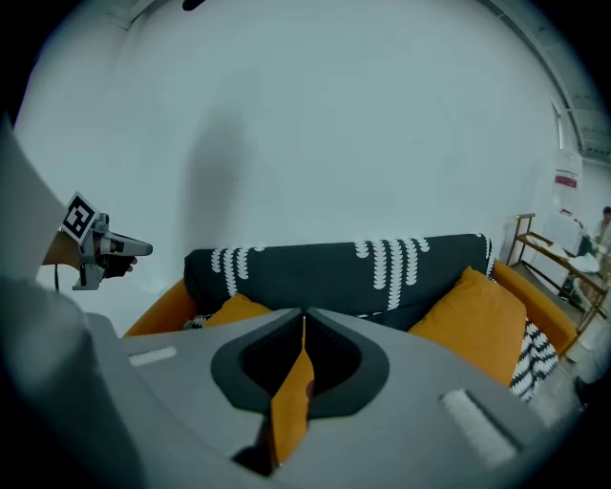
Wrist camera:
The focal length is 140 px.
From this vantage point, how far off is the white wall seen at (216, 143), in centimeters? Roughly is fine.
43 centimeters
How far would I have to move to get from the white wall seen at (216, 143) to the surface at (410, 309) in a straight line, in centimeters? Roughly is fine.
100 centimeters
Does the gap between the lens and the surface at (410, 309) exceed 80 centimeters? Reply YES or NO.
NO
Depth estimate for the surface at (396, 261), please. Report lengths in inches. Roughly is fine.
19 inches
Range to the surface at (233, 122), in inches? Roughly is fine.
16 inches
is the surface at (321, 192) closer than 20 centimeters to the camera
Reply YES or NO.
NO
